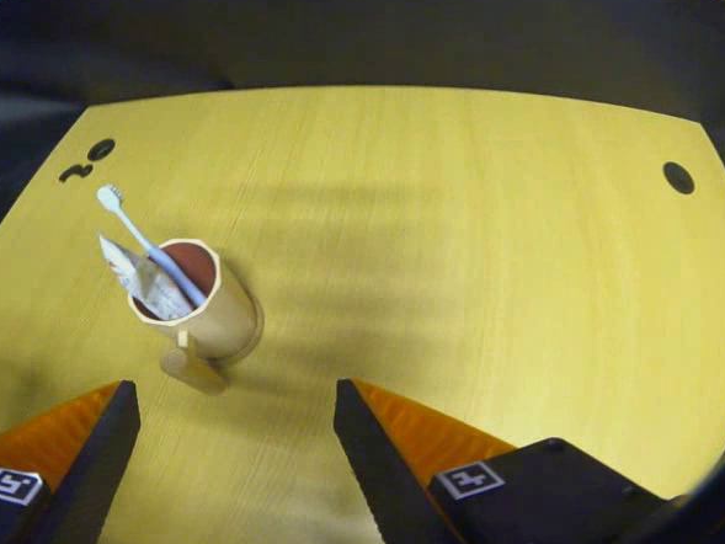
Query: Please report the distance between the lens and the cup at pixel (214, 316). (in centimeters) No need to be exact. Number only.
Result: 27
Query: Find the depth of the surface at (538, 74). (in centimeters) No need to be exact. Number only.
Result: 41
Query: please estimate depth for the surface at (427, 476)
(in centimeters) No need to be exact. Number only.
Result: 9
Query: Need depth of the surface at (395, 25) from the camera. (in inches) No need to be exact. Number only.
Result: 14
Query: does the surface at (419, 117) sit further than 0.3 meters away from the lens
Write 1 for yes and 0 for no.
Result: 1
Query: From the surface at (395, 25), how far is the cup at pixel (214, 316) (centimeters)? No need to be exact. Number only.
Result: 38
